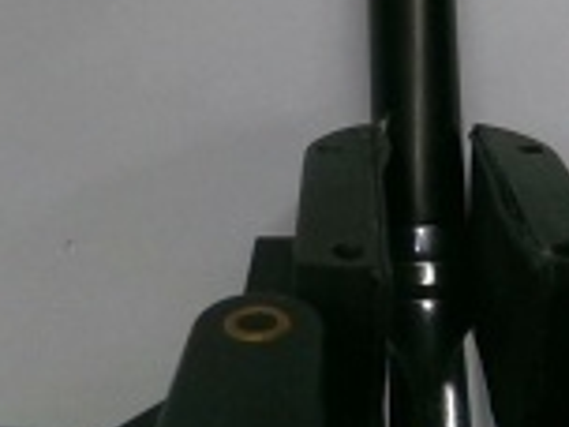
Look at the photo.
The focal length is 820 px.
what is distance of pixel (323,282) to the camera
(in mm) Number only.
Answer:
72
Say how far pixel (379,342) is from pixel (31,177). (in mm) Number only.
Answer:
62
I want to know how far pixel (514,16) is from pixel (323,282). (in mm) Number only.
Answer:
61
Tell me the distance from the camera to pixel (361,31). (in mm) Number only.
Answer:
114
Could you estimate how far pixel (514,16) is from the camera? (in mm) Number only.
Answer:
113
